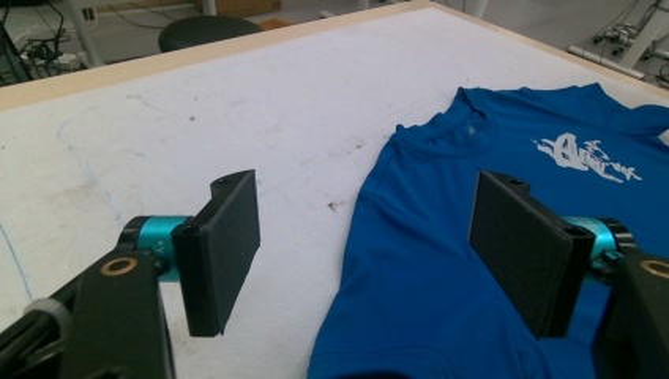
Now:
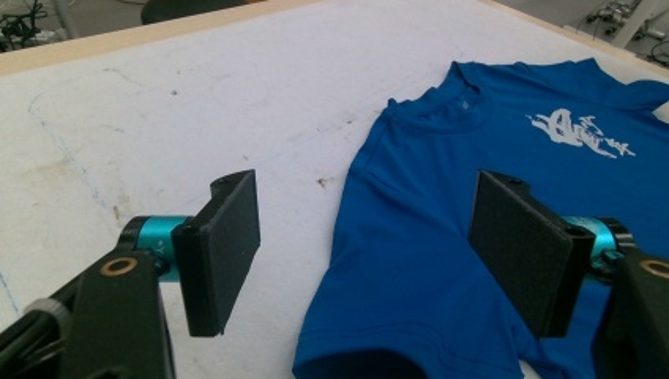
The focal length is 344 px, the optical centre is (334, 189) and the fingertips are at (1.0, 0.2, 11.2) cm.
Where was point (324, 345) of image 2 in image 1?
[335, 367]
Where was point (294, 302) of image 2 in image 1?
[305, 324]
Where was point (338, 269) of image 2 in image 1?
[348, 292]
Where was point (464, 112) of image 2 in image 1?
[470, 137]
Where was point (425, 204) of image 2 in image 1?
[432, 228]
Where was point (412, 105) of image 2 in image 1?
[419, 130]
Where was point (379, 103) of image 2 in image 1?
[387, 128]
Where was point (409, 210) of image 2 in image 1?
[417, 234]
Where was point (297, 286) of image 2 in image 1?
[308, 308]
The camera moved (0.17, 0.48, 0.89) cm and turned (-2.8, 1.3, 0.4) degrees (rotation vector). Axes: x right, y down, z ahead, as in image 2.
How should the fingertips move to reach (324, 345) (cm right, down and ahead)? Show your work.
Same point in image 1: (335, 367)
Lens distortion: small
Corrected for the turn = (335, 367) rotated by (2.8, -1.3, -0.4) degrees = (328, 346)
Shift in x = 328 - 324 = 4 px, too small to triangulate
Depth by eye ≈ 16.6 cm
Right of the camera = (x - centre x) * depth / focal length = (324 - 334) * 16.6 / 344 = -0.5 cm
Down from the camera = (y - centre y) * depth / focal length = (345 - 189) * 16.6 / 344 = 7.5 cm
From the fingertips = (right, down, depth) - fingertips = (-0.5, 7.5, 16.6) - (1.0, 0.2, 11.2) = (-1.5, 7.3, 5.4) cm
If I closed now, would that point be between the fingertips? no
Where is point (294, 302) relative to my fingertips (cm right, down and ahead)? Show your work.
Same point in image 1: (305, 324)
Lens distortion: small
Corrected for the turn = (305, 324) rotated by (2.8, -1.3, -0.4) degrees = (299, 305)
Shift in x = 299 - 294 = 5 px, too small to triangulate
Depth by eye ≈ 18.1 cm
Right of the camera = (x - centre x) * depth / focal length = (294 - 334) * 18.1 / 344 = -2.1 cm
Down from the camera = (y - centre y) * depth / focal length = (302 - 189) * 18.1 / 344 = 5.9 cm
From the fingertips = (right, down, depth) - fingertips = (-2.1, 5.9, 18.1) - (1.0, 0.2, 11.2) = (-3.1, 5.7, 6.9) cm
If I closed now, would that point be between the fingertips? no
